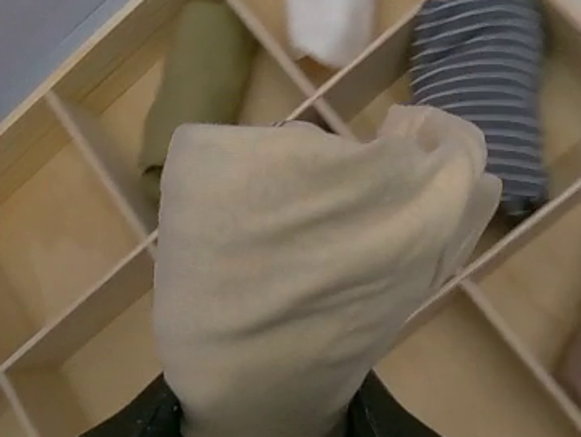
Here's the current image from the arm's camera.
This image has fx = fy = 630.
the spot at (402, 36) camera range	30.4 centimeters
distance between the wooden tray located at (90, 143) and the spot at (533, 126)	23.0 centimeters
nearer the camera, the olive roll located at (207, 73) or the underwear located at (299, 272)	the underwear
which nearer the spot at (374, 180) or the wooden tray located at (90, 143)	the spot at (374, 180)
